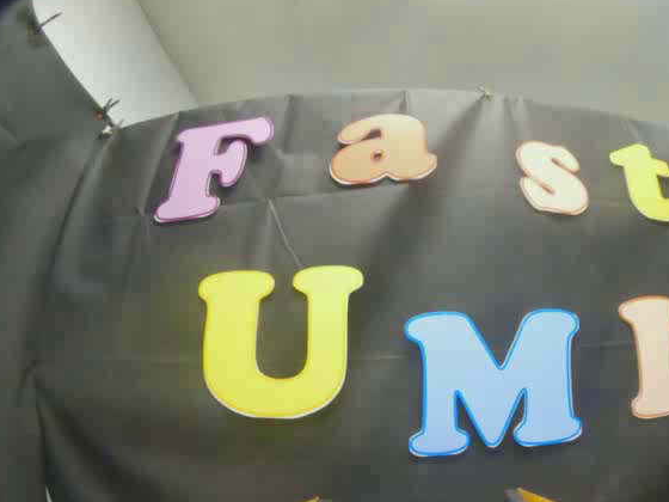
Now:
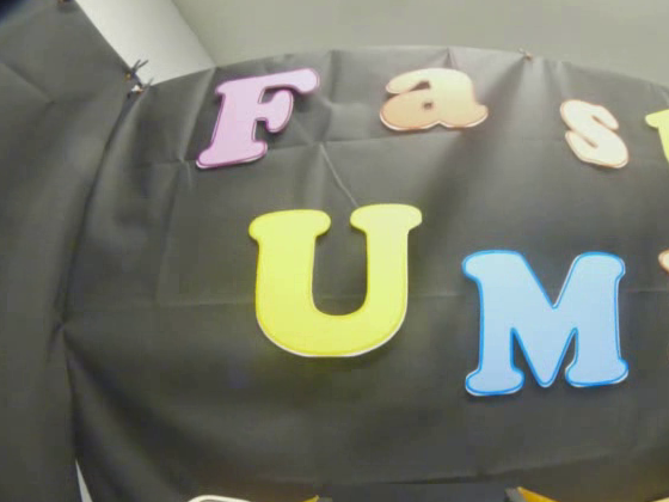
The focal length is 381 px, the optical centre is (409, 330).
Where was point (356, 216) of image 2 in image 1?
[299, 279]
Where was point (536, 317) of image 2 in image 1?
[482, 379]
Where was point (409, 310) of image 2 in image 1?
[348, 374]
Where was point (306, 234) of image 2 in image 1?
[251, 297]
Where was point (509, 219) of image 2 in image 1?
[457, 275]
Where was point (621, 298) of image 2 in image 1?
[575, 355]
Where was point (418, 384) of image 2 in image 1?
[363, 443]
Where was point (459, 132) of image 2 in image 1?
[407, 184]
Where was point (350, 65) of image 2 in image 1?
[306, 111]
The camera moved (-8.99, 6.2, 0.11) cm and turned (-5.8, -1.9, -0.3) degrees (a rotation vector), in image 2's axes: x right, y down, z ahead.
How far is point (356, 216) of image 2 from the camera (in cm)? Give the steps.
In image 1: (299, 279)
Lens distortion: too large to triangulate
Depth by eye: about 76.2 cm
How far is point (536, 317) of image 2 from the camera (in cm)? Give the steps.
In image 1: (482, 379)
Lens distortion: too large to triangulate
Depth by eye: about 74.8 cm
